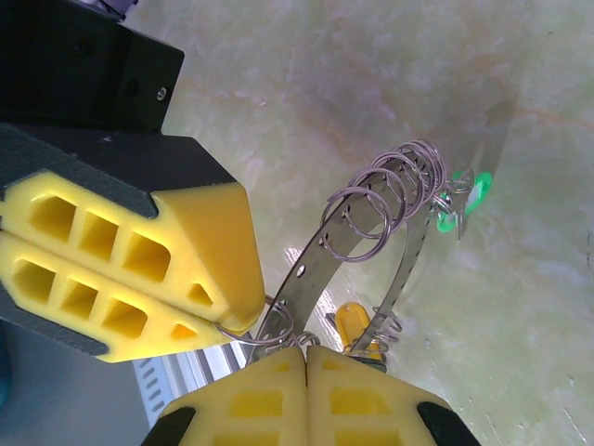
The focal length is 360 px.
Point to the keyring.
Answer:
(362, 259)

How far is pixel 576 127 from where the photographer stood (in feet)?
0.68

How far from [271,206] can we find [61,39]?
0.718ft

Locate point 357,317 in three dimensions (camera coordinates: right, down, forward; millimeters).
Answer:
(40, 65, 250)

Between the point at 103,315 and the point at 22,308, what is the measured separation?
2.2cm

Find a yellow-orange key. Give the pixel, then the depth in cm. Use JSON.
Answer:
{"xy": [356, 325], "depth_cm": 24.9}

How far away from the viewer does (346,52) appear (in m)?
0.30

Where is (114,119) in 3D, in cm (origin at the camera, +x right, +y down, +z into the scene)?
(-6.0, -3.4, 11.7)

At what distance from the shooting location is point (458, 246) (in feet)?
0.75

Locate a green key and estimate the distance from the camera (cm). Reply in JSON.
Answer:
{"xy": [482, 186], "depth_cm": 22.7}

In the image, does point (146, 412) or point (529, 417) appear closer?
point (529, 417)

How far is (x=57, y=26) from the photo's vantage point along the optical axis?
94 mm

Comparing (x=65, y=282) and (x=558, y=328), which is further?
(x=558, y=328)

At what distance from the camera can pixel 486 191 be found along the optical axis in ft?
0.74

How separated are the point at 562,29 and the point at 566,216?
118 mm

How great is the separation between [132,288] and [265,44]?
32.2cm

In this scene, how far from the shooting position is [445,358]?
220 millimetres

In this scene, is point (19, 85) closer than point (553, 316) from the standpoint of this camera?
Yes

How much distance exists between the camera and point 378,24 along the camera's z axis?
0.29m

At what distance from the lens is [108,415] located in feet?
1.21
